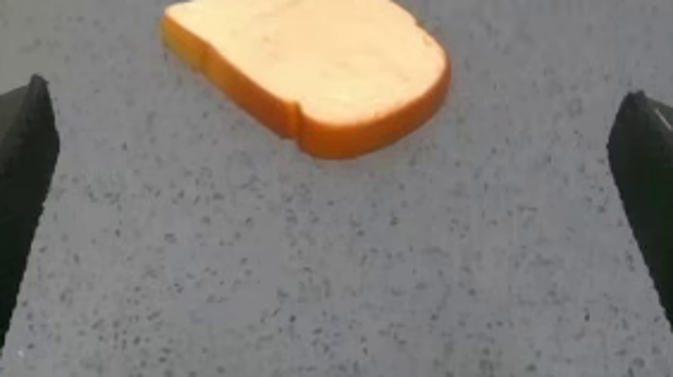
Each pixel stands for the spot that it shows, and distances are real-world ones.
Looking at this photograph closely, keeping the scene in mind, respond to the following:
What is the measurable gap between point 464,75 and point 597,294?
0.457 ft

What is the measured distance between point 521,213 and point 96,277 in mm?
183

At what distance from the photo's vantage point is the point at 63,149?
1.157 ft

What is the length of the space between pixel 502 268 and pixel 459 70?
5.02 inches

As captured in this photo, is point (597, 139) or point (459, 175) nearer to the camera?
point (459, 175)

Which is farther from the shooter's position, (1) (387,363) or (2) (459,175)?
(2) (459,175)

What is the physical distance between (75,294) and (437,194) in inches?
6.33

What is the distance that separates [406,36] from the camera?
1.295 feet

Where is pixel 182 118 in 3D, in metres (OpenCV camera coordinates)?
(-0.075, -0.034, 0.372)

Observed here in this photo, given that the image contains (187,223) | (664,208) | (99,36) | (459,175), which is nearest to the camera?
(664,208)

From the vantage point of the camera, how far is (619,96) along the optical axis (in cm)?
40.7

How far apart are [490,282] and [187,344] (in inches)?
4.84

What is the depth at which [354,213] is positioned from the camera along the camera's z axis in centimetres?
34.0

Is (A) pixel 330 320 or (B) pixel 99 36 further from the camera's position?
(B) pixel 99 36

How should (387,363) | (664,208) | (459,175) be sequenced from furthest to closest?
(459,175) > (387,363) > (664,208)

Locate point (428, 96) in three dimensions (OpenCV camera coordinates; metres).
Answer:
(0.043, -0.044, 0.372)

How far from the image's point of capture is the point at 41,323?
0.29 meters

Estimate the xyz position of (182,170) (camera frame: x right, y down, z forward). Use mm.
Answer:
(-70, -8, 349)

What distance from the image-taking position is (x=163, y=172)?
0.35 m

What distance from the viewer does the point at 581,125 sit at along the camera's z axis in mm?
389

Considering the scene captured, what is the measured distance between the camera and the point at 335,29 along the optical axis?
15.58 inches

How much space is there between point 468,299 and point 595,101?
0.15 m

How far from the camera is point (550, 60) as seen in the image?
42.3 cm
